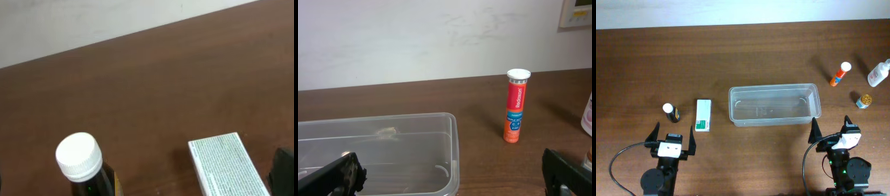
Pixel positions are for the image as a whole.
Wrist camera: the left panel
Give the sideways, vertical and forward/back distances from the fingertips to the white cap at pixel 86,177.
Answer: 31 millimeters to the left, 67 millimeters down and 55 millimeters forward
